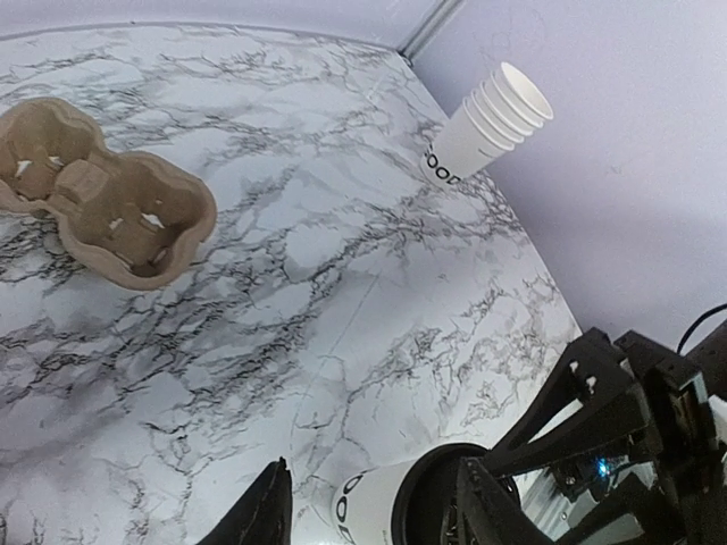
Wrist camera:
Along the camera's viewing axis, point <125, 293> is 241 mm out.
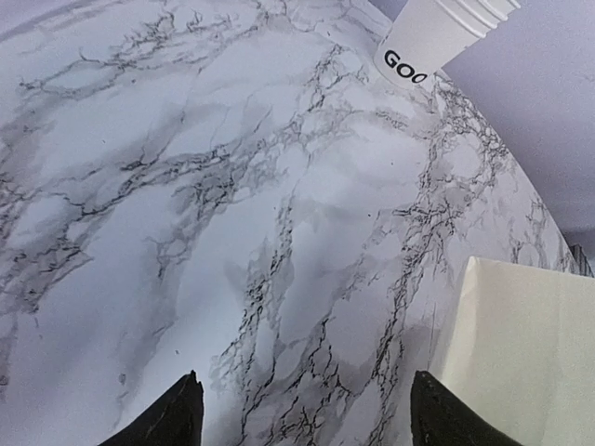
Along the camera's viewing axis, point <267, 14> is 275 mm out.
